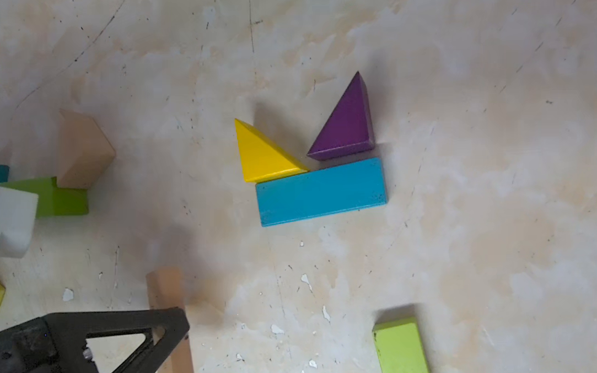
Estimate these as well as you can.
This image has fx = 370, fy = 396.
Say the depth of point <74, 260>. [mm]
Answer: 345
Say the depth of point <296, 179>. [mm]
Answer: 262
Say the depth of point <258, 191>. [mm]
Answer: 272
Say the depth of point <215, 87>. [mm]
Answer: 306
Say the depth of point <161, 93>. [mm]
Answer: 323
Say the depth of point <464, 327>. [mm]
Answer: 230
